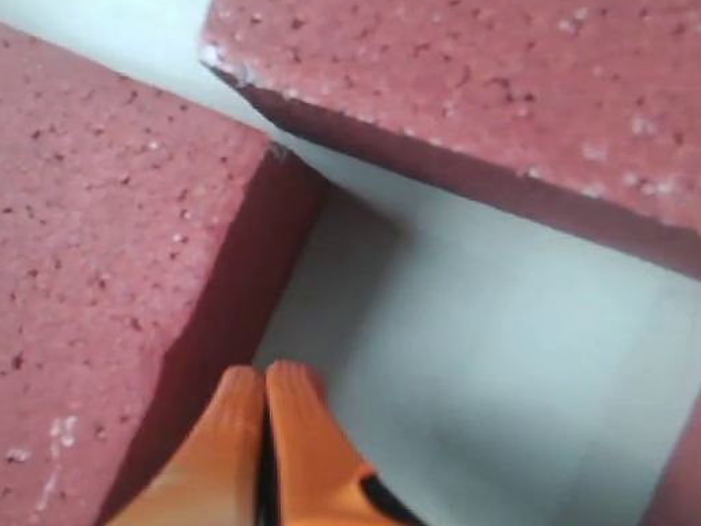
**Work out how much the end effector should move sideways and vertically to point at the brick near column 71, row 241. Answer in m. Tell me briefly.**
0.036 metres left and 0.028 metres up in the gripper's frame.

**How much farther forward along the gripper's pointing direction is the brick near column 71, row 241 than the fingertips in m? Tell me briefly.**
That'd be 0.014 metres.

